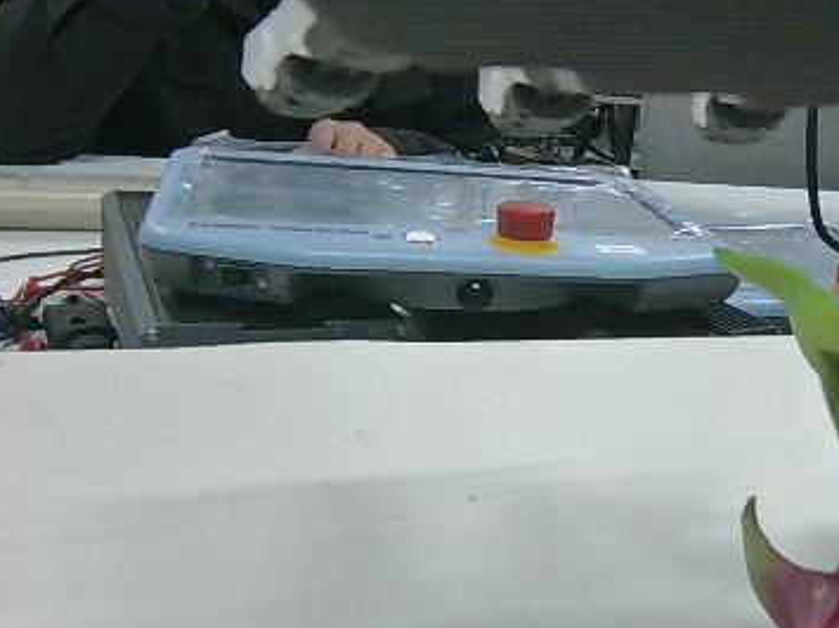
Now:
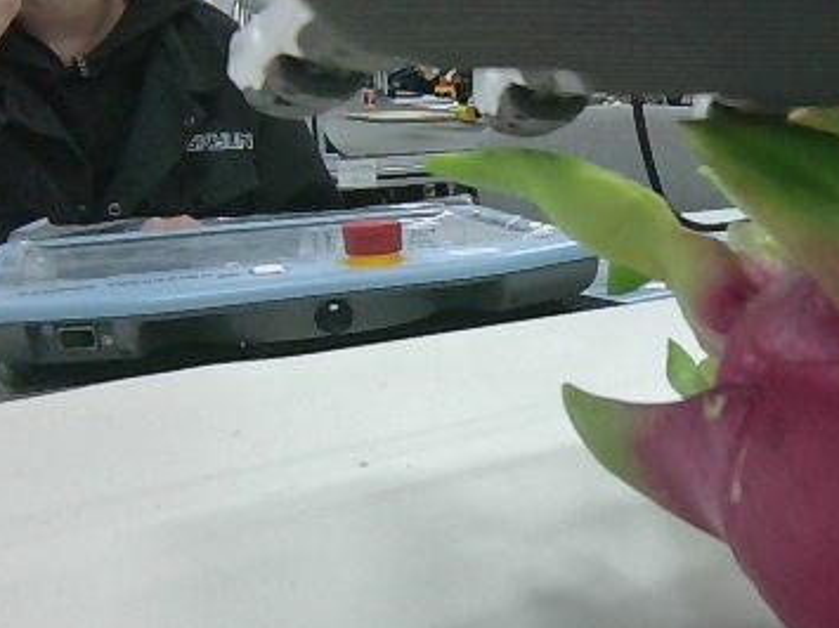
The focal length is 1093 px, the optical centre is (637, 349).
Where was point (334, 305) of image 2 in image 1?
[476, 284]
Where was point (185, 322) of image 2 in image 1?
[336, 278]
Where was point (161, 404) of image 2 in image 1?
[299, 381]
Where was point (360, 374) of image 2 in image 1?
[488, 379]
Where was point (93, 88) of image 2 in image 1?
out of view
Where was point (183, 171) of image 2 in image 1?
hidden
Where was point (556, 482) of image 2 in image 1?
[653, 563]
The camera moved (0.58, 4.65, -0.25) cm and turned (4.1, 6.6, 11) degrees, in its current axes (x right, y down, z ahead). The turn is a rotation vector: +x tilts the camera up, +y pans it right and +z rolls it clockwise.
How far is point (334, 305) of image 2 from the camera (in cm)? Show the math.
Match in image 1: (476, 284)
Lens distortion: small
Without the rotation = (476, 284) rotated by (-4.1, -6.6, -11) degrees = (343, 406)
Disparity in y = 406 − 305 = 101 px
Pixels from centre = 406 − 349 = 57 px
Depth = (focal length × move down − pixels from centre × move ahead) / disparity = (1093 × 4.65 − 57 × (-0.25)) / 101 = (5082.45 − (-14.25)) / 101 = 5096.7 / 101 = 50.5 cm
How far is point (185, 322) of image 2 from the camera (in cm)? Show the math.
Match in image 1: (336, 278)
Lens distortion: small
Without the rotation = (336, 278) rotated by (-4.1, -6.6, -11) degrees = (195, 428)
Disparity in y = 428 − 322 = 106 px
Pixels from centre = 428 − 349 = 79 px
Depth = (focal length × move down − pixels from centre × move ahead) / disparity = (1093 × 4.65 − 79 × (-0.25)) / 106 = (5082.45 − (-19.75)) / 106 = 5102.2 / 106 = 48.1 cm
